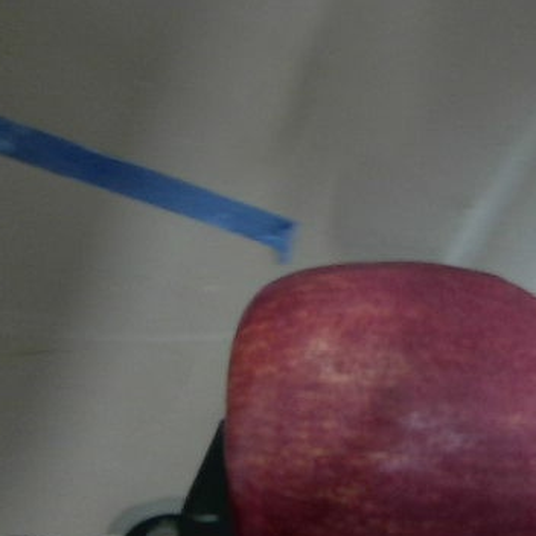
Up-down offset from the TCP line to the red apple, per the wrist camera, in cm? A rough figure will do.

It's 2 cm up.

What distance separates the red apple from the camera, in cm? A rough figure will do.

It's roughly 12 cm from the lens.

